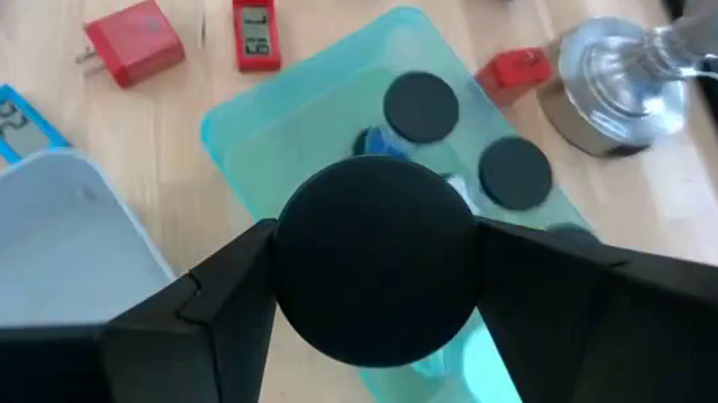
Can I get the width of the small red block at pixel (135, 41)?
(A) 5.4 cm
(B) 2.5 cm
(A) 5.4 cm
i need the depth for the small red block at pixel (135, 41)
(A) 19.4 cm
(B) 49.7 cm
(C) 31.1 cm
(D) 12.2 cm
(C) 31.1 cm
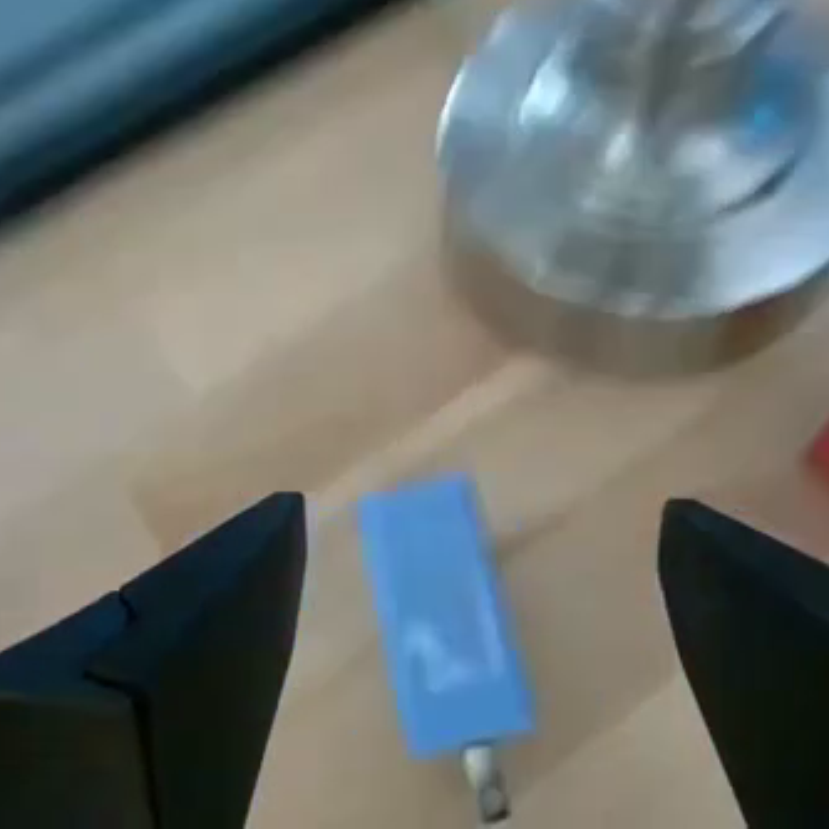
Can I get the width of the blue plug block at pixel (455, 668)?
2.6 cm
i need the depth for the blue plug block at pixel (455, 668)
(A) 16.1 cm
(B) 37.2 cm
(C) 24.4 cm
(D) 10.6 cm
(A) 16.1 cm
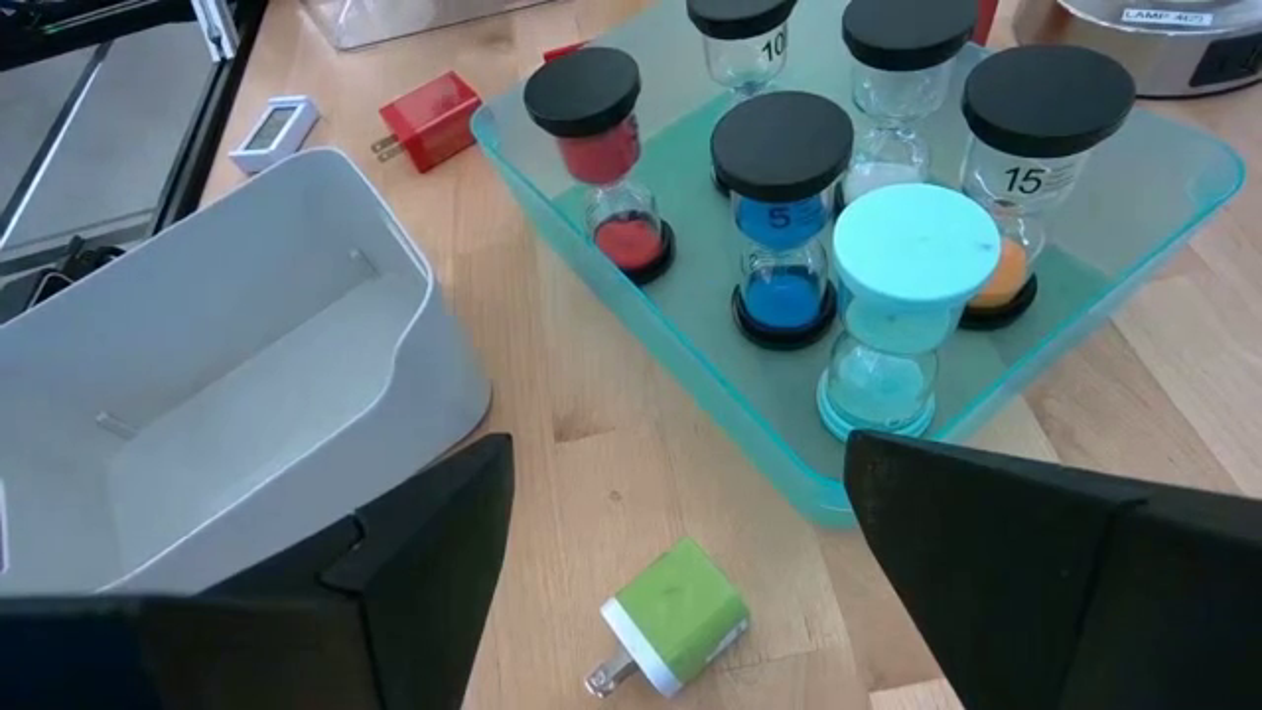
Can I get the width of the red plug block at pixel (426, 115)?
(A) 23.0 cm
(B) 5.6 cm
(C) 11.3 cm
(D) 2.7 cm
(B) 5.6 cm
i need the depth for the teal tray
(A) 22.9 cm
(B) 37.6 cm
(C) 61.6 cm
(A) 22.9 cm
